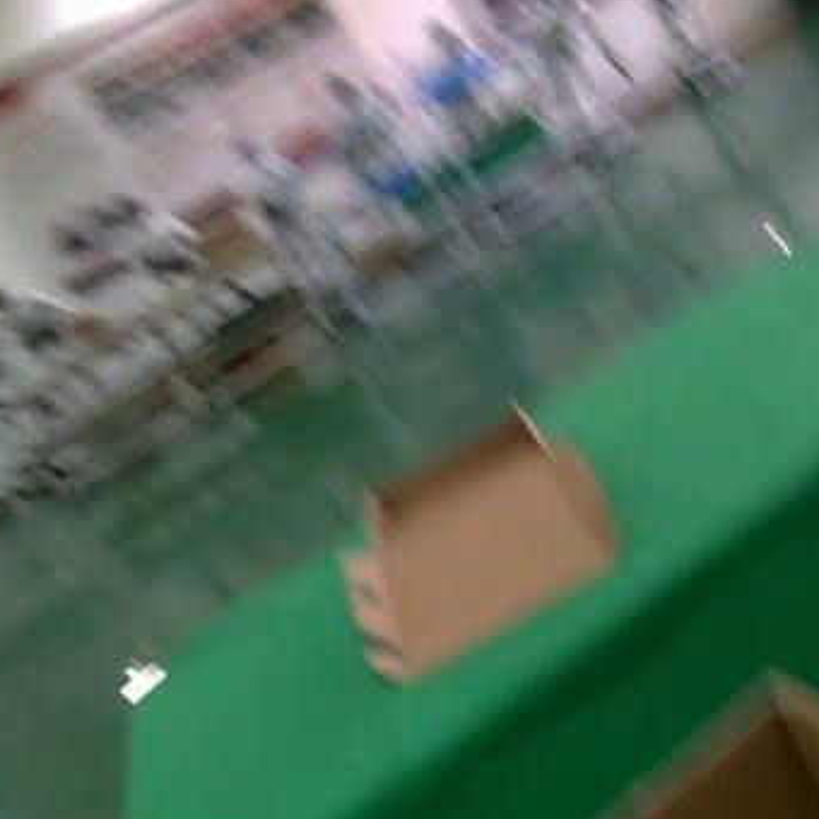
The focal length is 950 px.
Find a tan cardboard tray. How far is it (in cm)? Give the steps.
Position in the image: (480, 543)
Opposite edges: (352, 607), (590, 471)
Size in the image = √((590 - 352)² + (607 - 471)²) = 274 px
Real size ≈ 29.8 cm
Depth = focal length × real size / size in the image = 950 × 29.8 / 274 = 103.3 cm
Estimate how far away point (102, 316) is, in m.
6.627
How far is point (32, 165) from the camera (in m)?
6.619
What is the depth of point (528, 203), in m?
7.223
